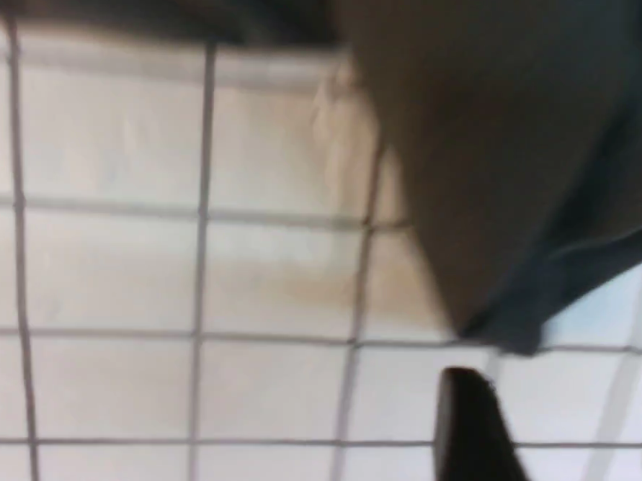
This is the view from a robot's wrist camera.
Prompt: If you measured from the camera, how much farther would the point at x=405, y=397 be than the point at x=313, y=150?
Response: 3.2cm, approximately.

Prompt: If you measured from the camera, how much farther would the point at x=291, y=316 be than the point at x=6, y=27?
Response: 3.3cm, approximately.

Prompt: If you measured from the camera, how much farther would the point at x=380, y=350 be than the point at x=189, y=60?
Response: 3.5cm, approximately.

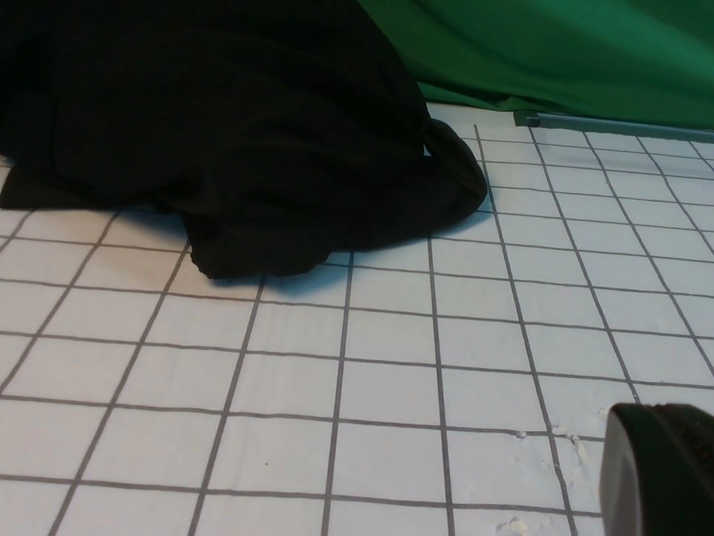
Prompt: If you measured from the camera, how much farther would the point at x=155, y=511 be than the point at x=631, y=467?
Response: 15.7cm, approximately.

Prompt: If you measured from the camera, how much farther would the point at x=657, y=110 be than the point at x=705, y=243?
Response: 16.6cm, approximately.

